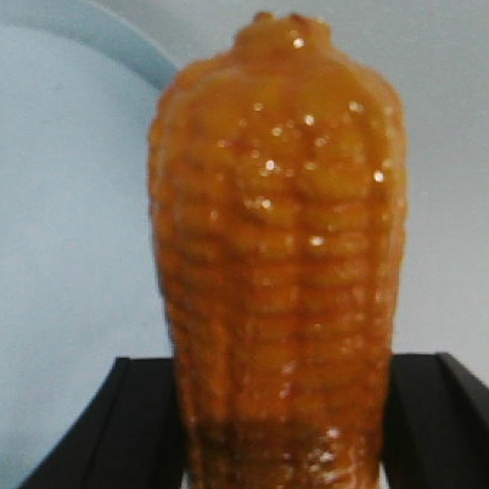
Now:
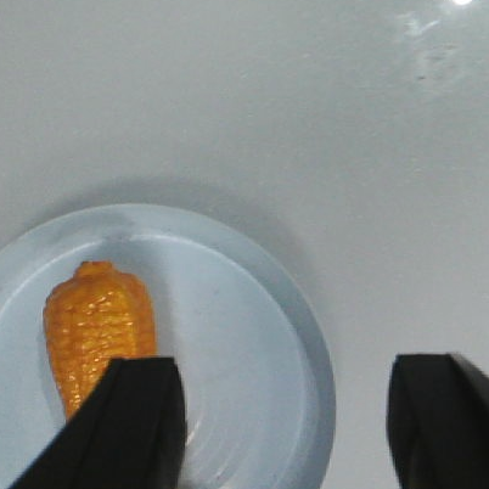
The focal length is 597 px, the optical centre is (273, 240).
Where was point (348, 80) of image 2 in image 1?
out of view
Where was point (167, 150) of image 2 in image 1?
out of view
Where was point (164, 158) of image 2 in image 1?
out of view
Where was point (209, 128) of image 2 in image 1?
out of view
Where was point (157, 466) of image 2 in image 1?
on the gripper
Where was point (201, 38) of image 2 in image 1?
out of view
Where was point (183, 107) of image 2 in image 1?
out of view
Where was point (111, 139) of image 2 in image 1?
out of view
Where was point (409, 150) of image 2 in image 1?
out of view
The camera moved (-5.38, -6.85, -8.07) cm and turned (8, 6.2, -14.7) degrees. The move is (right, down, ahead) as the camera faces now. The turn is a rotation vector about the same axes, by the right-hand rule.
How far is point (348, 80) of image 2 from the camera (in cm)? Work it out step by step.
Same point in image 1: out of view, so can't triangulate
Depth by eye ~ 28.8 cm
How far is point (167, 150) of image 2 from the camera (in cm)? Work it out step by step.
Same point in image 1: out of view, so can't triangulate
Depth by eye ~ 28.5 cm
